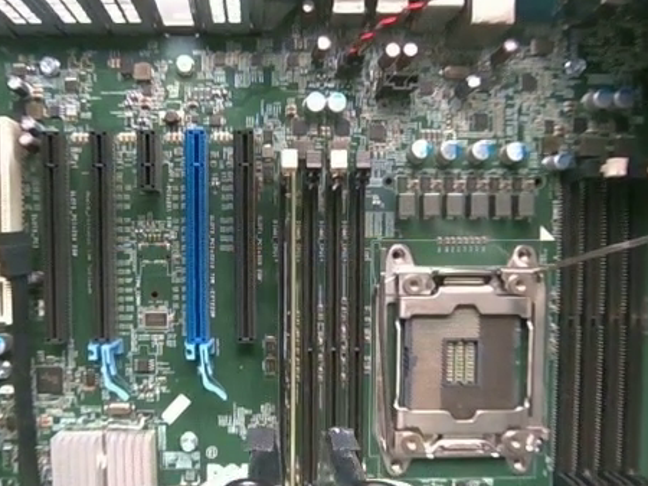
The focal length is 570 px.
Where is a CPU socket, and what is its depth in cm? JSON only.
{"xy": [457, 332], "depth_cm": 24.9}
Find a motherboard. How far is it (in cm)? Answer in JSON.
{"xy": [297, 234], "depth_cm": 24.7}
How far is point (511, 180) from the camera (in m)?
0.249
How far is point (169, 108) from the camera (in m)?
0.246
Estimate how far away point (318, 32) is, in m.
0.245
